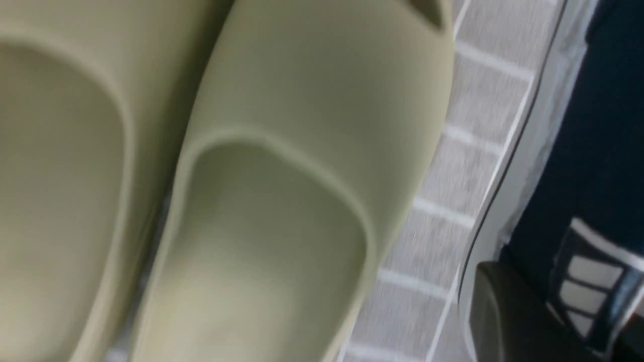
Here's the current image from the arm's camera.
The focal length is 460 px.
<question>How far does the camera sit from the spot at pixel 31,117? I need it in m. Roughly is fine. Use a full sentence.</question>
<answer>The spot at pixel 31,117 lies at roughly 0.21 metres from the camera.</answer>
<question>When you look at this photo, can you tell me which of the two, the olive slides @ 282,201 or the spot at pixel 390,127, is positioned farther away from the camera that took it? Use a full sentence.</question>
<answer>Between the olive slides @ 282,201 and the spot at pixel 390,127, the one lying at greater depth is the olive slides @ 282,201.</answer>
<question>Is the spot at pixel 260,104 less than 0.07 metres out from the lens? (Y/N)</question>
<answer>N</answer>
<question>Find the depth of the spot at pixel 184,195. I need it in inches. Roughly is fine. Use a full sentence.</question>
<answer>In camera coordinates, the spot at pixel 184,195 has a depth of 7 inches.</answer>
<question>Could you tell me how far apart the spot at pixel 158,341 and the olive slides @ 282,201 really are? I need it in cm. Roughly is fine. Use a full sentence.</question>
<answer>The spot at pixel 158,341 and the olive slides @ 282,201 sit about 8 centimetres from each other.</answer>
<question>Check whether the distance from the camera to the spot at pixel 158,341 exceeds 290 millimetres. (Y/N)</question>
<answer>N</answer>
